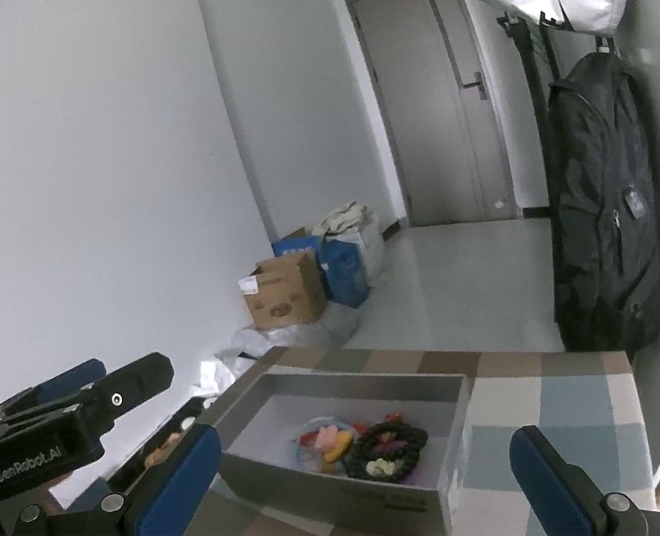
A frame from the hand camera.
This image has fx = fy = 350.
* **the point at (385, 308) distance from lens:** 148 centimetres
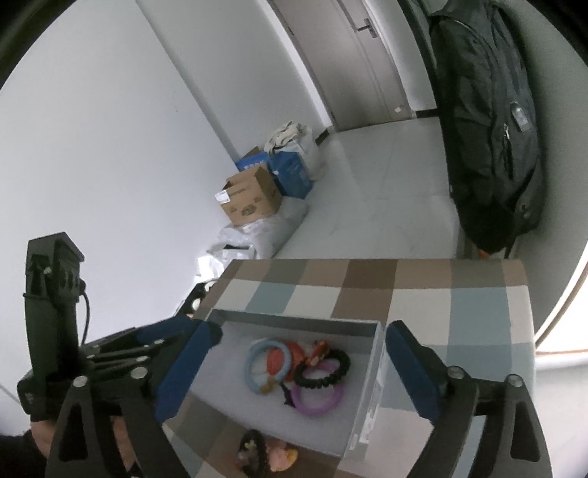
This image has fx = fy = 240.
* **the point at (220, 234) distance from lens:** 125 centimetres
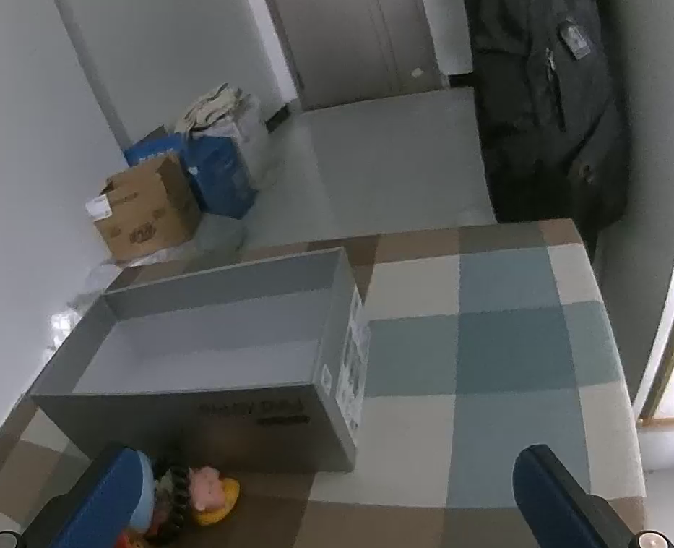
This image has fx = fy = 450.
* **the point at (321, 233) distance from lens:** 130 centimetres
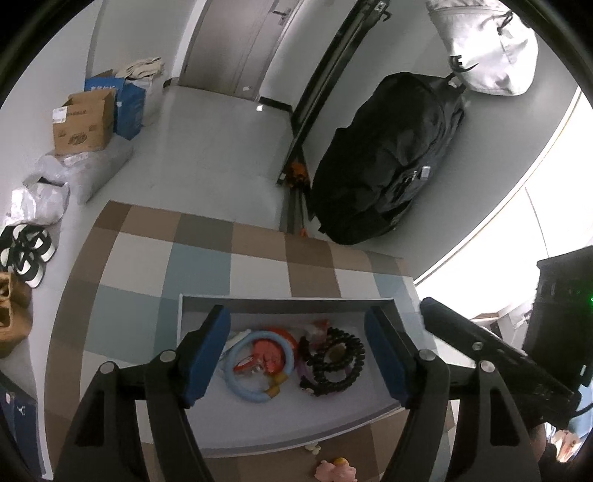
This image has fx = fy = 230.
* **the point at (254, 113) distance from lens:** 169 centimetres
